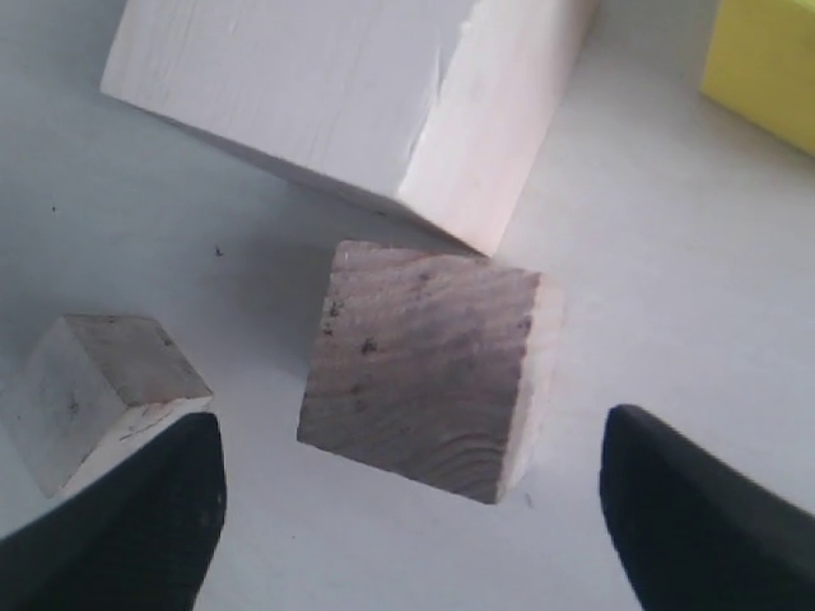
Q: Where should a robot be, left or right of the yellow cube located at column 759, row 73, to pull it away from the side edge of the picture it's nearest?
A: left
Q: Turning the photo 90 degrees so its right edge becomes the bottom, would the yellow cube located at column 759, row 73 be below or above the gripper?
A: below
